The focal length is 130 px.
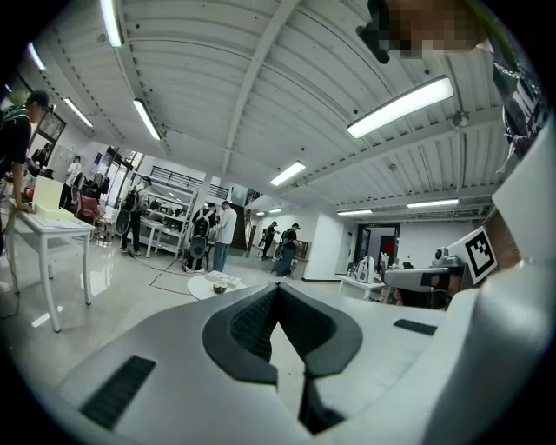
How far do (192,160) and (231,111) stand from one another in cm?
269.5

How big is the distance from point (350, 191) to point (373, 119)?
105.10 inches

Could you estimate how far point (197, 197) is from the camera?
11.930 feet

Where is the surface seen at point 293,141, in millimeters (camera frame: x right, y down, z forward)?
(320, -1469, 2174)

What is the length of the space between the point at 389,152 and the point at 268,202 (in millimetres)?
4804

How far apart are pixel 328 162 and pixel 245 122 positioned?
178.8 centimetres

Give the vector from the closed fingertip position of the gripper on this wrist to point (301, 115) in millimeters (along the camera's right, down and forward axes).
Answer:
(359, -1594, 1468)

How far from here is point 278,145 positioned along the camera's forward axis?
7.841 ft

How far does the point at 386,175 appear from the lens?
220.9cm

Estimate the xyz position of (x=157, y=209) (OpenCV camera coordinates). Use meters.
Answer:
(-3.151, -0.325, 2.794)

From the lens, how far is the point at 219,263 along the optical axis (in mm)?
2773

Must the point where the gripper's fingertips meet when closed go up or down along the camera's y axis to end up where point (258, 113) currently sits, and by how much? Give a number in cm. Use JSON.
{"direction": "up", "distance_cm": 173.1}

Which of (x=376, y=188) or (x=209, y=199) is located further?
(x=209, y=199)

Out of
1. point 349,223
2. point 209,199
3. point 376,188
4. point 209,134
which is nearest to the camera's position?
point 209,134

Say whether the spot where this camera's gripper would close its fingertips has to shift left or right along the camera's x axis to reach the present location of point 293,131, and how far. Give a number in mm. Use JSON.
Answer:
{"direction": "right", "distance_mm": 285}

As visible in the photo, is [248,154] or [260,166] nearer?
[248,154]

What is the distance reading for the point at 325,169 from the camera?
2.707m

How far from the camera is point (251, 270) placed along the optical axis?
3.962m

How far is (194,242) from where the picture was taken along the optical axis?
7.895 feet

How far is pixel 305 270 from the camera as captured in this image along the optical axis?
423.6cm

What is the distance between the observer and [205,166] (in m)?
3.739

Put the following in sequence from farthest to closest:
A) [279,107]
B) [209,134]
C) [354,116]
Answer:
1. [209,134]
2. [279,107]
3. [354,116]

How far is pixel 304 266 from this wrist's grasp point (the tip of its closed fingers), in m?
4.503

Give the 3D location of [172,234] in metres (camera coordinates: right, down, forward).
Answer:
(-2.664, 0.338, 2.863)

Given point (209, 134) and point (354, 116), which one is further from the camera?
point (209, 134)

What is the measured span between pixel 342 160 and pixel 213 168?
3.723m

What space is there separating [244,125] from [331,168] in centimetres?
190.5
